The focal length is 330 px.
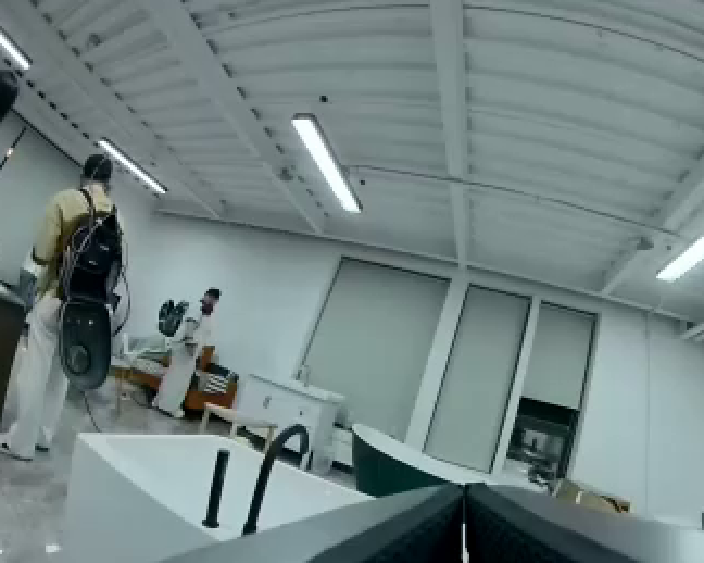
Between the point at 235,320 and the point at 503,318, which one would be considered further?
the point at 235,320

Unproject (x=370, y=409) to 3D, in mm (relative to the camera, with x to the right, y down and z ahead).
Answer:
(167, 1499, 3728)

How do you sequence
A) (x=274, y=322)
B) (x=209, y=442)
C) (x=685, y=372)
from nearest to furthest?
(x=209, y=442), (x=685, y=372), (x=274, y=322)

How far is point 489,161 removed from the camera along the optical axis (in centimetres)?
242.5

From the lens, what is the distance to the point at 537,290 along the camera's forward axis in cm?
350.6

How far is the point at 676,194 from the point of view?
1.571m

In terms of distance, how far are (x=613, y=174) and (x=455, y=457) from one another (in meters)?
3.186

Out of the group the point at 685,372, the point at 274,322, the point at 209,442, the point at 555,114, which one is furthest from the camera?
the point at 274,322

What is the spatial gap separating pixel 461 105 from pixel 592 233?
1759 millimetres

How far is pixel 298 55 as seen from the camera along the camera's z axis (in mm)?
2250

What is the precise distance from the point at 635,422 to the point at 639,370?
613mm

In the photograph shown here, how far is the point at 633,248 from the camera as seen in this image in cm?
223.0

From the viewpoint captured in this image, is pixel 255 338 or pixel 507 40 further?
pixel 255 338

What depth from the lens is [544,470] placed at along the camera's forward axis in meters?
2.836

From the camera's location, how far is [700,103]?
1070mm

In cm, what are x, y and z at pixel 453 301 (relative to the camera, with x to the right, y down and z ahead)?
(119.3, 22.4, 381.3)

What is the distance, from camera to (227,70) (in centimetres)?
263.4

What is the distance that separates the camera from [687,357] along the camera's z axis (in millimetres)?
2417

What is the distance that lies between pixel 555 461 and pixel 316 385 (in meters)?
3.023

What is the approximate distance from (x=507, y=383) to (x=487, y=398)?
28.7 cm

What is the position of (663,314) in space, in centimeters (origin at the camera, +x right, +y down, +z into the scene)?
(342.0, 27.3, 257.3)

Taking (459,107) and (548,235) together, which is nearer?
(459,107)

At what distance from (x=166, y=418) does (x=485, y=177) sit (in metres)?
4.025
